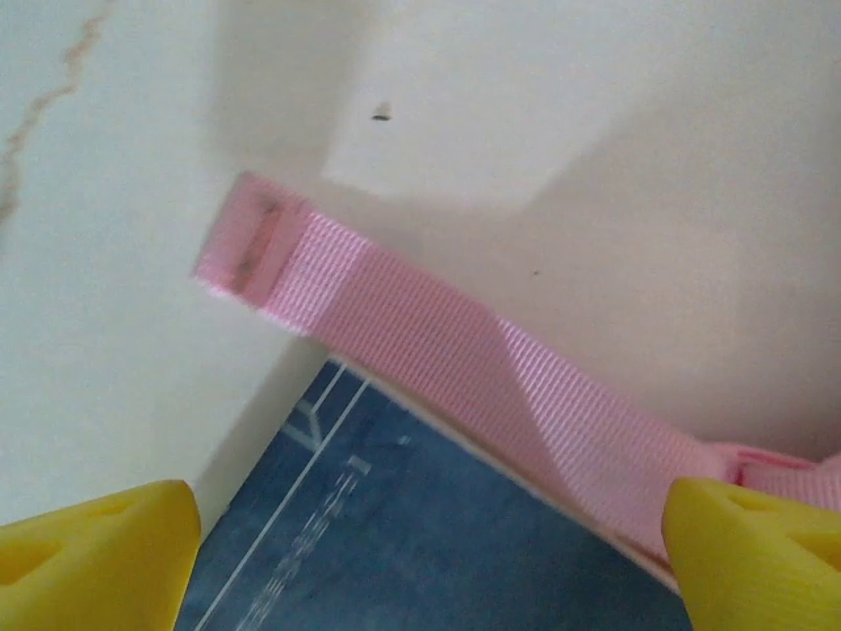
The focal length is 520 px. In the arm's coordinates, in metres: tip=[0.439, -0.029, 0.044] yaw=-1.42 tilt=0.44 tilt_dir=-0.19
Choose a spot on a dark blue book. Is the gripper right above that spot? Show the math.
Dark blue book: at (421, 539)
Going straight down, the gripper lands at: (421, 485)
Gap right in the image ≈ -0.001 m
Gap up in the image ≈ -0.011 m
Image right, in the arm's axes = (cos(yaw), sin(yaw)) = (cos(-1.42), sin(-1.42)) = (0.150, -0.989)
Image up, in the arm's axes = (-sin(yaw), cos(yaw)) = (0.989, 0.150)
Move = gap right · image right + gap up · image up = -0.001 · (0.150, -0.989) + (-0.011) · (0.989, 0.150) = (-0.011, -0.001) m
Goal = tip + move = (0.439, -0.029) + (-0.011, -0.001) = (0.428, -0.030) m
Distance to move = √((-0.011)² + (-0.001)²) = 0.011 m
Lined up (within 0.02 m)? 0.011 < 0.02, so yes
